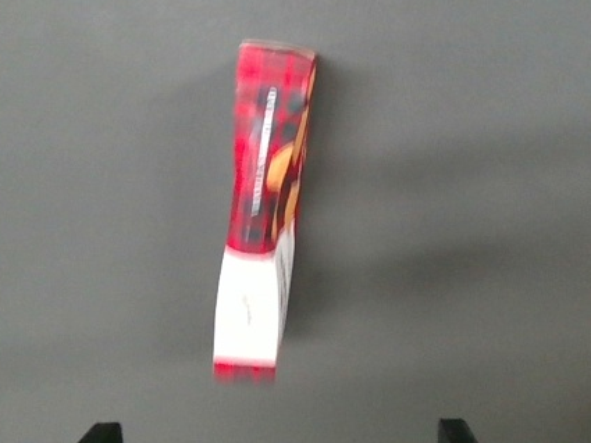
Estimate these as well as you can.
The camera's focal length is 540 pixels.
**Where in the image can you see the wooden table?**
wooden table not found

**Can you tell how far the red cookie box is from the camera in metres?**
0.339

